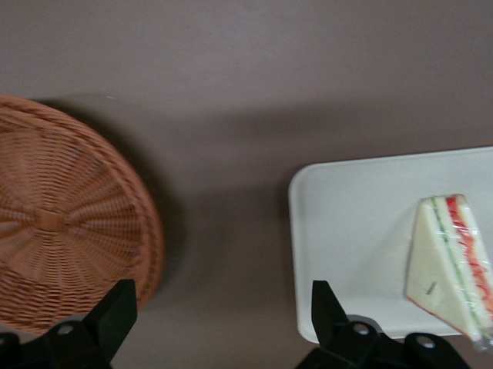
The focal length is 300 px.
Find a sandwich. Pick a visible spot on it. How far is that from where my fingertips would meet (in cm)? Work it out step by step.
Where the fingertips would meet: pixel (226, 284), depth ~ 16.3 cm
Sandwich: pixel (450, 265), depth ~ 31.2 cm
Forward = object depth - fingertip depth = 31.2 - 16.3 = 14.9 cm
Right of the fingertips ~ 22.4 cm
Down from the fingertips ~ 2.9 cm
Distance = sqrt(forward**2 + right**2 + down**2) = sqrt(14.9**2 + 22.4**2 + 2.9**2) = 27.1 cm
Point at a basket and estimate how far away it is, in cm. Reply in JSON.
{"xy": [62, 224], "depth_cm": 36.2}
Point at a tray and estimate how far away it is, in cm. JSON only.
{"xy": [347, 230], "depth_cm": 36.7}
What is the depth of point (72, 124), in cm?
27.4
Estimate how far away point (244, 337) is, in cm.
43.5
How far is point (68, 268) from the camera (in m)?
0.387
